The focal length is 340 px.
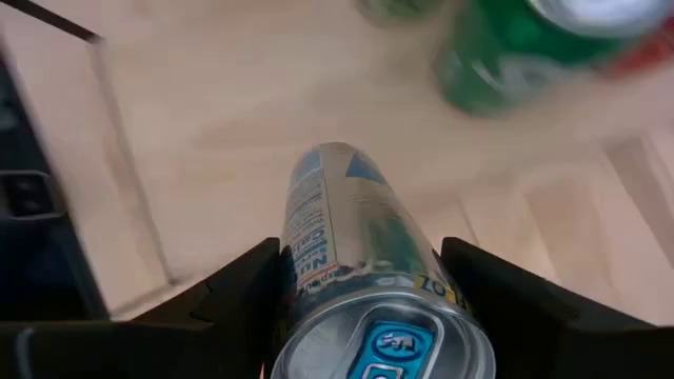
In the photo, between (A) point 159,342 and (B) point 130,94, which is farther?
(B) point 130,94

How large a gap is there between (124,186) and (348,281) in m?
0.310

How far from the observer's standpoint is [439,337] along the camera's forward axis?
0.068 metres

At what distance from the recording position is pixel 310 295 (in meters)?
0.069

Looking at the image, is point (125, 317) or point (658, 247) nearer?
point (658, 247)

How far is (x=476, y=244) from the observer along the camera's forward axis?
0.271 meters

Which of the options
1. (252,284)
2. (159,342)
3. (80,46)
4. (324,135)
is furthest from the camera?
(80,46)

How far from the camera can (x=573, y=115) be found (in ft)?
0.778

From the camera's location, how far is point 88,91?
309 millimetres

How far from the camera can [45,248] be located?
309mm

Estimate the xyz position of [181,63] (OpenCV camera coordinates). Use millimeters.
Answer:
(-118, -99, 261)

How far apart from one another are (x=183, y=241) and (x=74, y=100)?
17.9 cm

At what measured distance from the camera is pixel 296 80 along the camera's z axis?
251 mm

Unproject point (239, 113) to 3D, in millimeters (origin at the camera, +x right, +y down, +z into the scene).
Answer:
(-72, -60, 258)

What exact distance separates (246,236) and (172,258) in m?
0.065

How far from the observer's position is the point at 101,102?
308mm

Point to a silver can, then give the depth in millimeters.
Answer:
[358, 275], 68 millimeters
